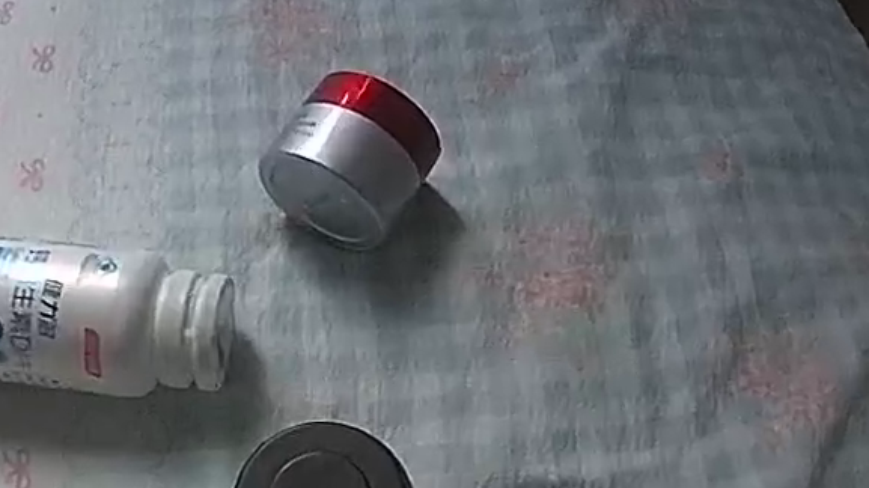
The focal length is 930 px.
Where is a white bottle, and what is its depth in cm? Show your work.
Pixel: (6, 311)
Endpoints: (67, 388), (80, 245)
Size in pixels = √((80 − 67)² + (388 − 245)²) = 144 px
Physical size ≈ 4.6 cm
Depth = focal length × physical size ÷ size in pixels = 930 × 4.6 ÷ 144 = 29.7 cm
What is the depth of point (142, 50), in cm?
37.3
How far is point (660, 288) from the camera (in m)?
0.33
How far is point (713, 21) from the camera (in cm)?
39.9
